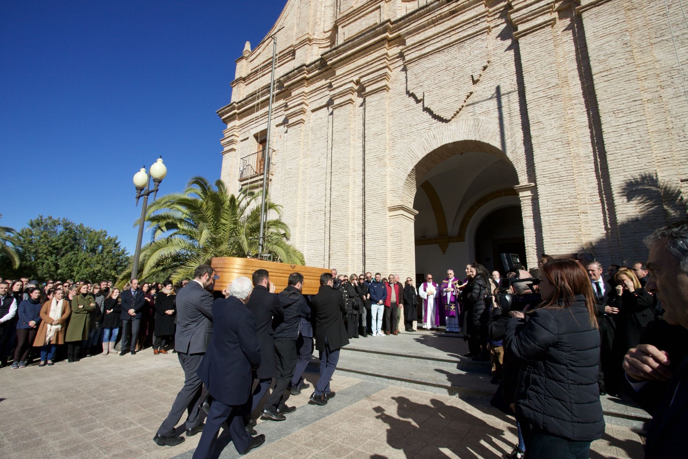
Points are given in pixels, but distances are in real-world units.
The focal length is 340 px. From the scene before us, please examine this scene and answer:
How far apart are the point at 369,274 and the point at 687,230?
940cm

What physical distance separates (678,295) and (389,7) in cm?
1464

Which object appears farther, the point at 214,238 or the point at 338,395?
the point at 214,238

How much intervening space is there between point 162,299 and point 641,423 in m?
9.09

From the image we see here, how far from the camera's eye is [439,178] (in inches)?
623

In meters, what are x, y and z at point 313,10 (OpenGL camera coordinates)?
(-1.45, 10.30, -15.80)

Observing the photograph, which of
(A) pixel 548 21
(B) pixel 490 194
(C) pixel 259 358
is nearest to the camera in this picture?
(C) pixel 259 358

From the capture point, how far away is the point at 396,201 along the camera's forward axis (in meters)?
11.0

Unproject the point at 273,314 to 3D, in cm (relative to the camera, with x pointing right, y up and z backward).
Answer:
(-86, -104, -410)

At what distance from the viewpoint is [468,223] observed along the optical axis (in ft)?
53.4

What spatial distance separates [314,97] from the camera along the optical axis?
564 inches

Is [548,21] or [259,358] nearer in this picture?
[259,358]

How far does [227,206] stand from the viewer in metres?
11.1

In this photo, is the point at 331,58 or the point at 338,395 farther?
the point at 331,58

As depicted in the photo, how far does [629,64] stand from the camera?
787 cm

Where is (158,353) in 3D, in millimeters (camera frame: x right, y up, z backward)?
(-4652, -3119, -8422)

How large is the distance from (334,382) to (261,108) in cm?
1416

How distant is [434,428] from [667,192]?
724cm

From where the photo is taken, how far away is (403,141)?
37.1 feet

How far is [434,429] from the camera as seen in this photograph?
12.3 feet

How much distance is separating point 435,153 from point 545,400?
9602mm

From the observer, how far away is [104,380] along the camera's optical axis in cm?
589

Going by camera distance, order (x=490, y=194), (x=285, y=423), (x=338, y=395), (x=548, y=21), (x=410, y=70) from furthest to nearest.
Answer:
1. (x=490, y=194)
2. (x=410, y=70)
3. (x=548, y=21)
4. (x=338, y=395)
5. (x=285, y=423)
